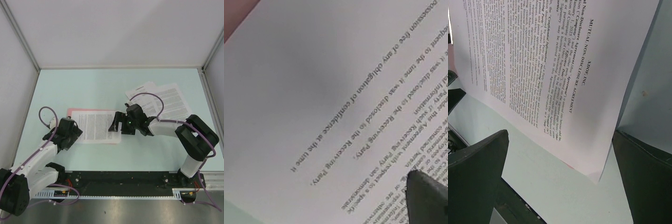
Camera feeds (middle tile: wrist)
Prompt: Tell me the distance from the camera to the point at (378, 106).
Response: 181 mm

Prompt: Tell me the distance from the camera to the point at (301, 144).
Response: 171 mm

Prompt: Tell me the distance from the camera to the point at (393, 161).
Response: 194 mm

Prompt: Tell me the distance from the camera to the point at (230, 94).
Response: 152 mm

